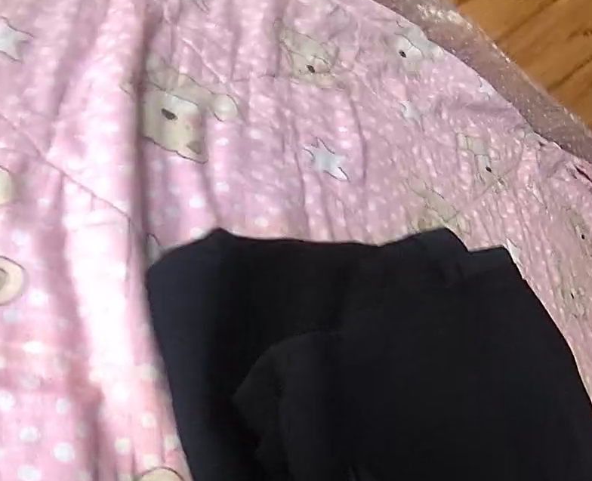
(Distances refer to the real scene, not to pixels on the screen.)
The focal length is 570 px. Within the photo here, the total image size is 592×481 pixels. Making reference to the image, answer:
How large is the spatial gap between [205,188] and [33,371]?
0.104m

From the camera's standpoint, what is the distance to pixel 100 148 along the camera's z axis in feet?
0.635

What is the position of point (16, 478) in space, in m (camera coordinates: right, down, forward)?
(-0.072, 0.057, 0.122)

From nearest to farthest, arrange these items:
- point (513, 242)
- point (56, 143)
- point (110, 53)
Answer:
point (56, 143) → point (110, 53) → point (513, 242)

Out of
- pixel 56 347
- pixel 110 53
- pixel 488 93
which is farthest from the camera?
pixel 488 93

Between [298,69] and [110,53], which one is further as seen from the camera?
[298,69]

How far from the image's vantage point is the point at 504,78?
0.485 meters

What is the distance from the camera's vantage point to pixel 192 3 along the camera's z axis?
0.286 meters

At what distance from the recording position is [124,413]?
14.9 cm

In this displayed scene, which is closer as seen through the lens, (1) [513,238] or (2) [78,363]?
(2) [78,363]

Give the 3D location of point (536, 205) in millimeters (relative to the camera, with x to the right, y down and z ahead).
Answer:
(206, -37, 461)

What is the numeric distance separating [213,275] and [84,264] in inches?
1.67

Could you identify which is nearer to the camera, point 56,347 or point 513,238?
point 56,347

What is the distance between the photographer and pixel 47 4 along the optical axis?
221mm

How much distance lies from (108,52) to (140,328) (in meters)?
0.127

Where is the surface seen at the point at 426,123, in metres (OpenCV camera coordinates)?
(0.090, -0.085, 0.390)

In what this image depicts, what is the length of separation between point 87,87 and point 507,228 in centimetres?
30.2

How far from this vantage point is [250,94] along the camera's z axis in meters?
0.275

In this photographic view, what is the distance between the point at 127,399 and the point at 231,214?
3.59 inches

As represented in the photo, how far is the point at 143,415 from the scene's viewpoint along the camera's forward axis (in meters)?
0.151

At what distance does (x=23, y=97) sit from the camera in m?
0.188

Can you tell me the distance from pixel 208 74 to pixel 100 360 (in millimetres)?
159

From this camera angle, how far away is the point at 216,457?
0.484 feet
